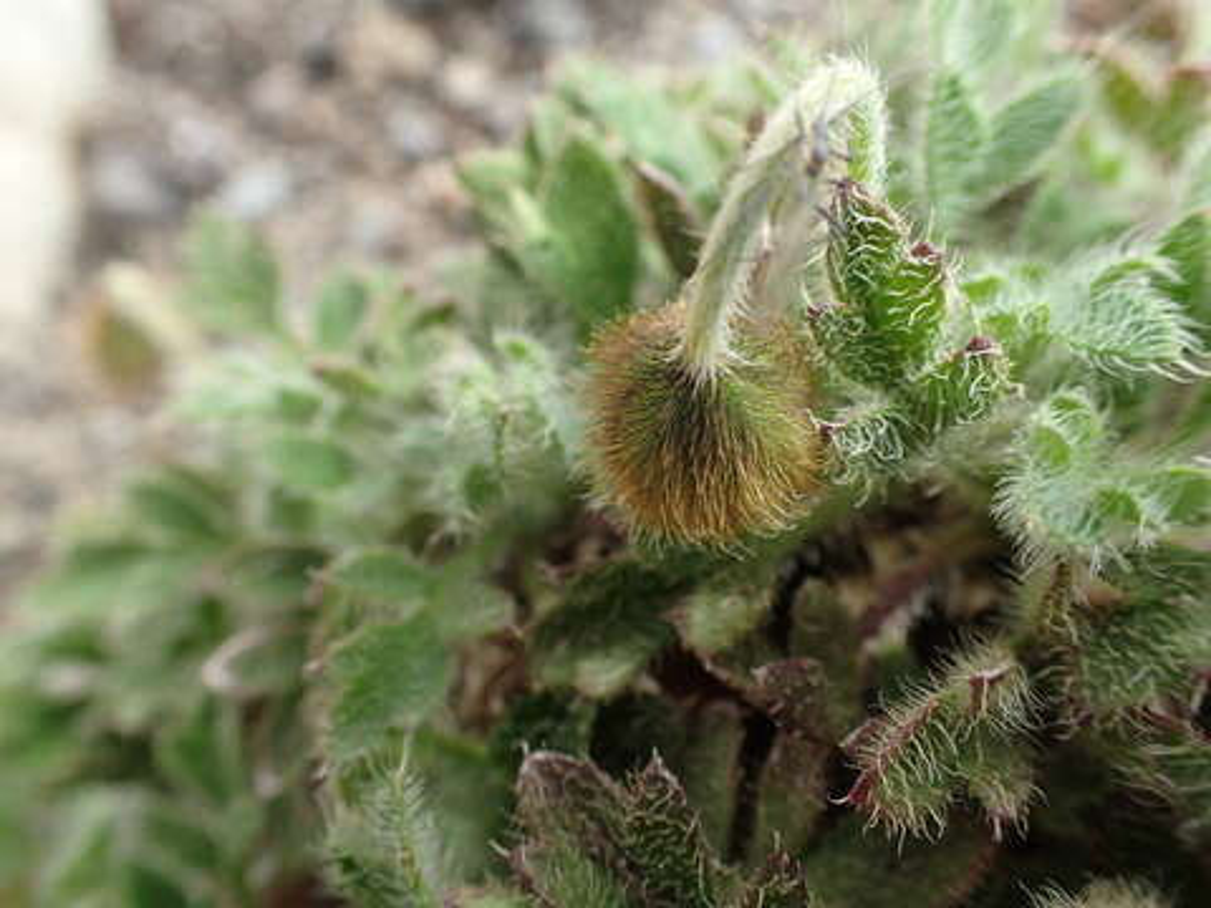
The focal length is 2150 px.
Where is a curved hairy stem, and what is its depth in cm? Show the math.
Location: (778, 185)
Edges: (682, 356), (866, 66)
Size in pixels = √((866 - 682)² + (356 - 66)²) = 343 px
True size ≈ 1.8 cm
Depth = focal length × true size / size in pixels = 2150 × 1.8 / 343 = 11.3 cm
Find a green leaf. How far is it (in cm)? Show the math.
Location: (879, 293)
Edges: (861, 187), (891, 387)
Size in pixels = √((891 - 861)² + (387 - 187)²) = 202 px
True size ≈ 1.1 cm
Depth = focal length × true size / size in pixels = 2150 × 1.1 / 202 = 11.7 cm
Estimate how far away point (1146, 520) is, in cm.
12.0
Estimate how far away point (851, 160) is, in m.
0.12
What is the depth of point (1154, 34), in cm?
17.5
